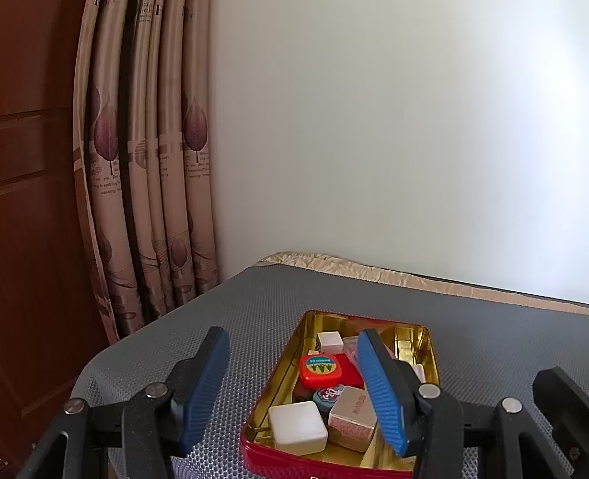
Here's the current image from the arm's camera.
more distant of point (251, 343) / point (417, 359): point (251, 343)
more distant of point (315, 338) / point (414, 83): point (414, 83)
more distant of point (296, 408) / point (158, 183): point (158, 183)
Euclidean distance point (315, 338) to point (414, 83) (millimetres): 581
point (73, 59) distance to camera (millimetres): 518
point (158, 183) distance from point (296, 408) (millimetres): 735
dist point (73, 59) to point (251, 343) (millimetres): 857
